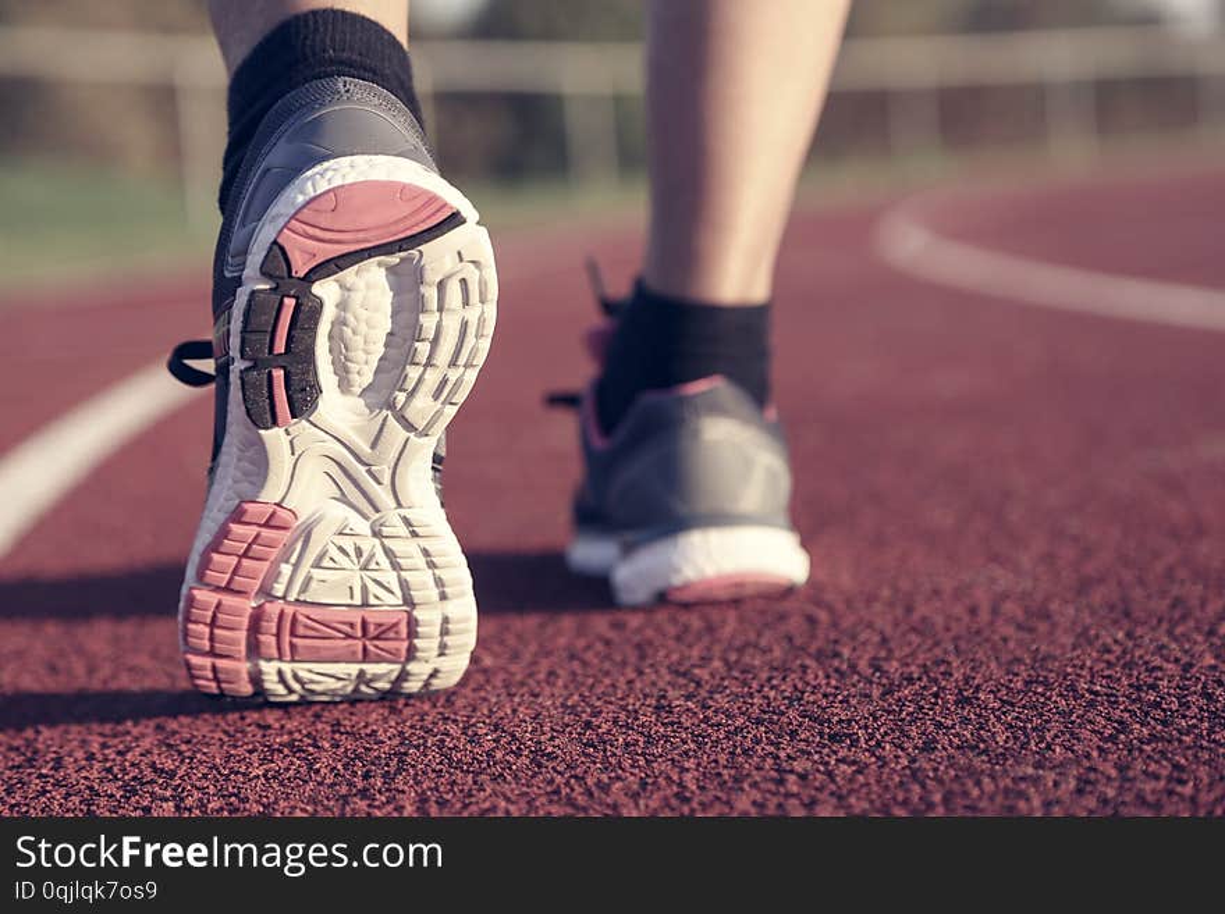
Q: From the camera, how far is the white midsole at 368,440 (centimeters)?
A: Approx. 76.5 centimeters
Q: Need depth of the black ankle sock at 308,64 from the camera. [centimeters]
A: Approx. 78.0 centimeters
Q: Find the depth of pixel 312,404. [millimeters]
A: Approx. 755 millimeters
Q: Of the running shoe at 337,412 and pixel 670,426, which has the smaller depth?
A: The running shoe at 337,412
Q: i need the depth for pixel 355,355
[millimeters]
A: Approx. 754 millimeters
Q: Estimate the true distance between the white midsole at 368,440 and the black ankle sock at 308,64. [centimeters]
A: Approx. 13.0 centimeters
